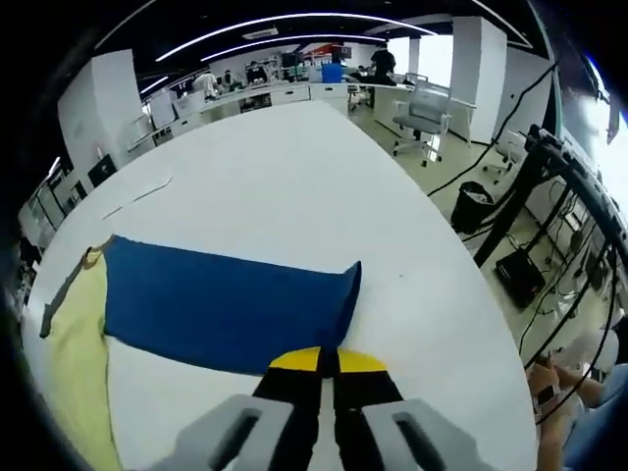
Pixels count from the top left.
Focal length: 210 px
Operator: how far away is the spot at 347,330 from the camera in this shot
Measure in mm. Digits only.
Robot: 141
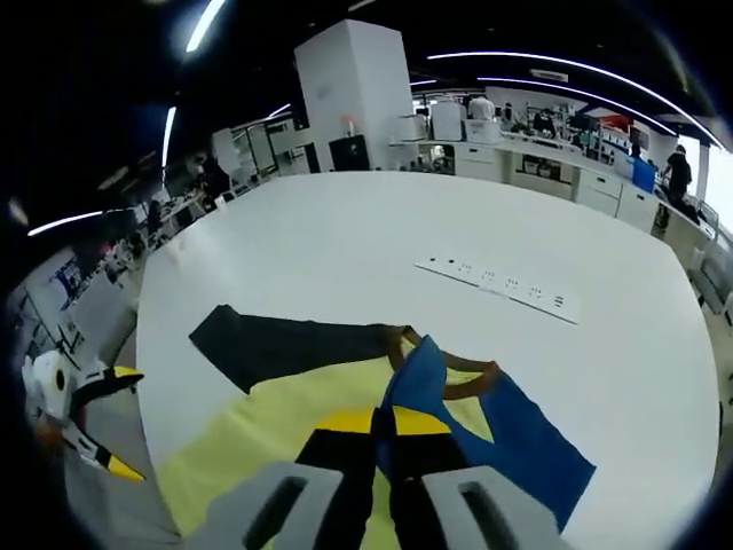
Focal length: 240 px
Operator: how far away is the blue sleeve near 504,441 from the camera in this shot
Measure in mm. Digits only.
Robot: 174
